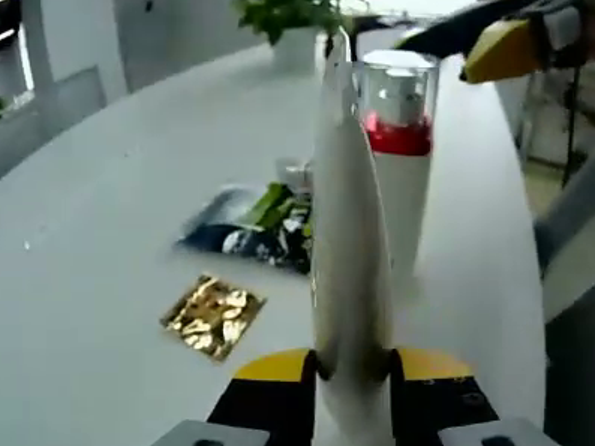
At what distance from the camera does the surface at [132, 315] appear?
=> 9 inches
Compare the depth of the gold packet located at [209, 316] and the surface at [526, 99]; which is closer to the camera?
=> the gold packet located at [209, 316]
Does the dark sachets located at [254, 228] fall at a range of less than 6 inches from the camera? (Y/N)
=> N
